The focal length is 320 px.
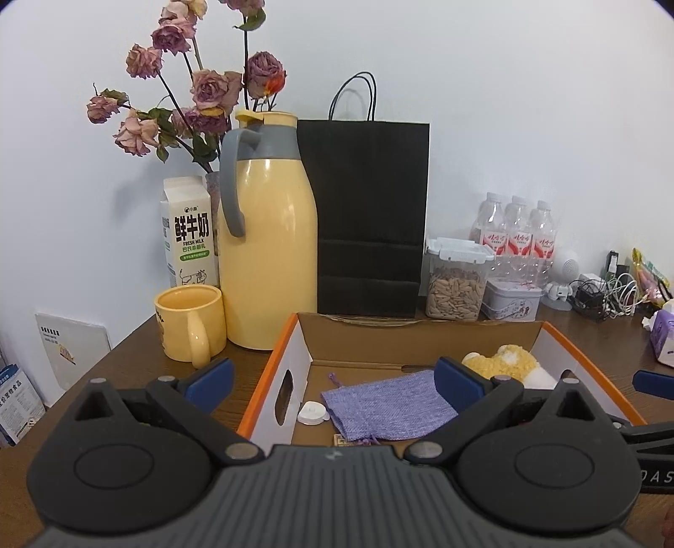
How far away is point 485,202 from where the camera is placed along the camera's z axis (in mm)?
575

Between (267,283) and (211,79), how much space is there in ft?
0.97

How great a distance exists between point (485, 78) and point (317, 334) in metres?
0.60

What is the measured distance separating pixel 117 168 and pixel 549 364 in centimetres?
93.0

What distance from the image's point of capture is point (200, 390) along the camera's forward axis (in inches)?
4.11

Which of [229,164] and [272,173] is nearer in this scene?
[229,164]

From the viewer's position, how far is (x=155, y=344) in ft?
1.33

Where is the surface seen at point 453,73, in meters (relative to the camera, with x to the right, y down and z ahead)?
(0.240, -0.425, 0.505)

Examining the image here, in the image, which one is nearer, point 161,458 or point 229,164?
point 161,458

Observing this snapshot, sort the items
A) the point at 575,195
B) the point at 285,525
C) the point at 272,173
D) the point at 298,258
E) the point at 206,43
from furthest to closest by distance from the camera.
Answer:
the point at 575,195 > the point at 206,43 > the point at 298,258 > the point at 272,173 > the point at 285,525

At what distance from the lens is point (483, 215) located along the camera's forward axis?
0.58 meters

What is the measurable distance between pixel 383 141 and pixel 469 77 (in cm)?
28.5

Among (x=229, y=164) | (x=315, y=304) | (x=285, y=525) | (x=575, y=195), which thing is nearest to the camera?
(x=285, y=525)

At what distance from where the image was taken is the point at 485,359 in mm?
300

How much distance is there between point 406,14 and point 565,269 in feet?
2.10

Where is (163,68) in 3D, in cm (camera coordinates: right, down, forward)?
(-39.4, -49.0, 51.7)

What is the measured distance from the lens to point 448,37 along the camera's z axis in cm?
47.7

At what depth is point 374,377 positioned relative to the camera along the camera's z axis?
0.36 metres

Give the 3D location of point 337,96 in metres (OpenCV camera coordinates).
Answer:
(0.005, -0.358, 0.533)

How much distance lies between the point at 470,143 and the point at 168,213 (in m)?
0.57

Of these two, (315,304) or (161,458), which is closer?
(161,458)

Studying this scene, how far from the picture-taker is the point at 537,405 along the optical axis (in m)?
0.08

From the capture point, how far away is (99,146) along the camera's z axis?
582 millimetres
